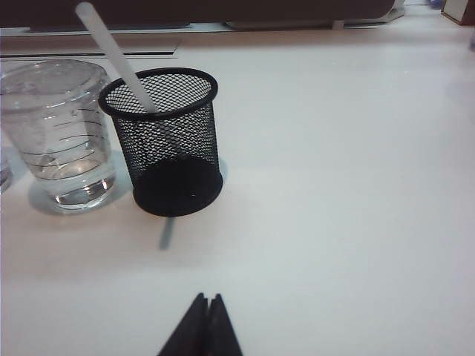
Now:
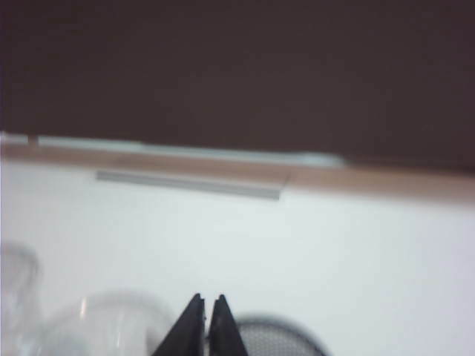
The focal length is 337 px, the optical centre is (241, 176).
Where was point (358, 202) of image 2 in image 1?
[237, 53]
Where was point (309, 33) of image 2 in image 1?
out of view
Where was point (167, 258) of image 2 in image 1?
hidden
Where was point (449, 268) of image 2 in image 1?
[299, 81]
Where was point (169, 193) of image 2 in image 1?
hidden
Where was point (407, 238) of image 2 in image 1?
[273, 69]
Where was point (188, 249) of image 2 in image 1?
hidden
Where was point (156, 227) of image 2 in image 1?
hidden
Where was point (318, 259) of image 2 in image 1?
hidden
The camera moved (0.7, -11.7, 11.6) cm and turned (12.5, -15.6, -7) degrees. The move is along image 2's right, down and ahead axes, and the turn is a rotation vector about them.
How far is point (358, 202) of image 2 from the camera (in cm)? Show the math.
Same point in image 1: (237, 53)
Lens distortion: small
With the camera's turn undone = (237, 53) rotated by (-12.5, 15.6, 7) degrees = (339, 134)
Parallax in y = 134 − 202 = -68 px
Pixels from centre = 134 − 176 = -42 px
Depth = (focal length × move down − pixels from centre × move ahead) / parallax = (337 × (-11.7) − (-42) × 11.6) / (-68) = (-3942.9 − (-487.2)) / (-68) = -3455.7 / (-68) = 50.8 cm
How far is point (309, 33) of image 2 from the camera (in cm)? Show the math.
Same point in image 1: out of view, so can't triangulate
Depth by eye ≈ 54.2 cm
